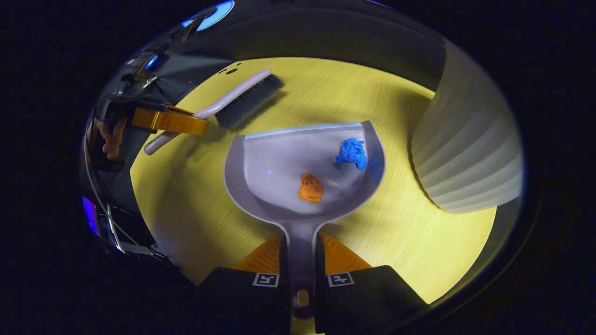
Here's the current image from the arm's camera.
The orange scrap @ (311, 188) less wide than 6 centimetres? yes
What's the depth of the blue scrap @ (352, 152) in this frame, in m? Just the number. 0.171
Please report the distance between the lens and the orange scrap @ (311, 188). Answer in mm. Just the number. 171
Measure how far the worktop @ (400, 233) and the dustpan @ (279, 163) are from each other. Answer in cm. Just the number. 18.6
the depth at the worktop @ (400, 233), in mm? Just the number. 137
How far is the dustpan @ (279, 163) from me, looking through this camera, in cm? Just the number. 18.7
